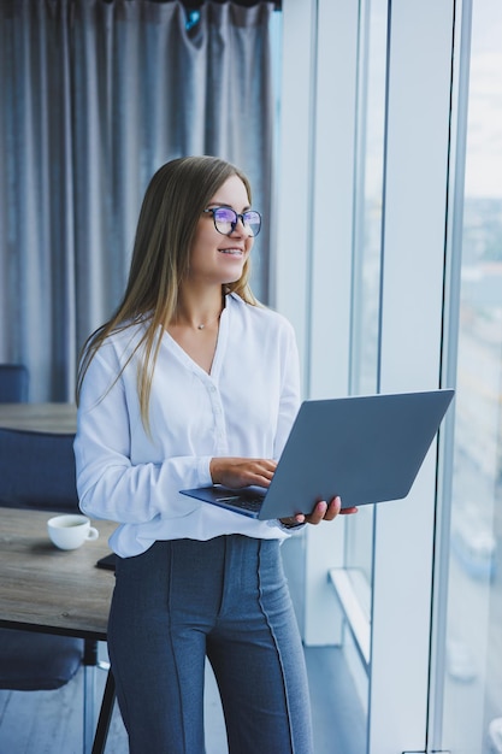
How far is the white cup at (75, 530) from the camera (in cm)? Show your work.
Edge pixels: (47, 532), (98, 532)
True size ~ 11.1 cm
Size in the image = 98 - 47 = 51 px
Focal length ~ 870 px
Distance from the camera = focal length * true size / size in the image = 870 * 11.1 / 51 = 189.4 cm
